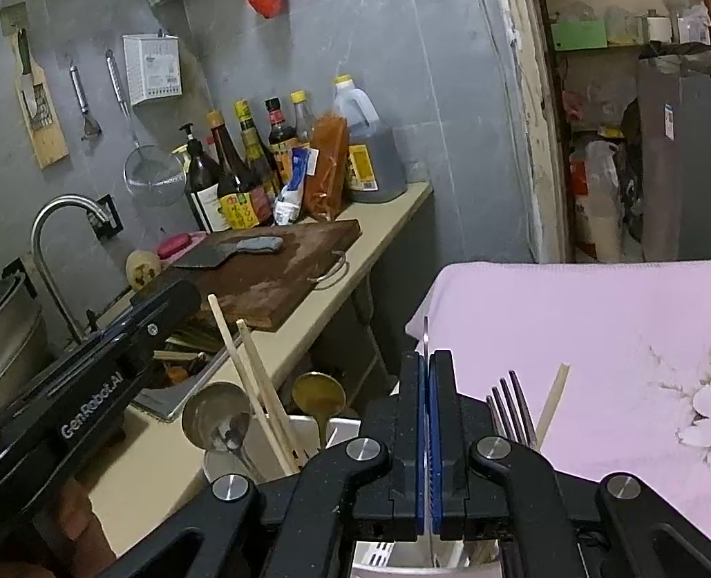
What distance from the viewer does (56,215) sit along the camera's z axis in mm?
667

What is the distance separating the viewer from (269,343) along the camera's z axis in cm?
51.6

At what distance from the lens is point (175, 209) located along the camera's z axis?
36.04 inches

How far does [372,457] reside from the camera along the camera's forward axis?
80mm

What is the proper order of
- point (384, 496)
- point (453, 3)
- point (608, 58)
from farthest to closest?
point (608, 58) → point (453, 3) → point (384, 496)

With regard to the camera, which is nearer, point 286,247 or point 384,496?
point 384,496

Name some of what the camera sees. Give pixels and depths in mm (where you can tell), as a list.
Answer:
- brass-coloured spoon [318, 394]: 222 mm
- pink flowered cloth [657, 342]: 325 mm
- steel spoon [215, 418]: 222 mm
- fork [512, 404]
- flat metal utensil [425, 332]

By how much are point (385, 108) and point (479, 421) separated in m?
0.793

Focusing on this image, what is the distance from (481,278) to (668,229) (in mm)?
1024

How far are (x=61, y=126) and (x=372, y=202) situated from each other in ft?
2.177

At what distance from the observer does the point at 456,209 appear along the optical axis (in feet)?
2.775

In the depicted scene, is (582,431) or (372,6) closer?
(582,431)

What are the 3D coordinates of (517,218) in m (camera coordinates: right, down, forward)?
(0.324, -0.141, 0.800)

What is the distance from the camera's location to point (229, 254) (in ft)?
2.353

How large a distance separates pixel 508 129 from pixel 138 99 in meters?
0.763

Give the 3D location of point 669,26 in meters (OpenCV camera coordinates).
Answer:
(1.298, -1.107, 1.168)

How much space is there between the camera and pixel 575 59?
4.909 feet

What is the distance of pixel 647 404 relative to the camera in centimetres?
28.0
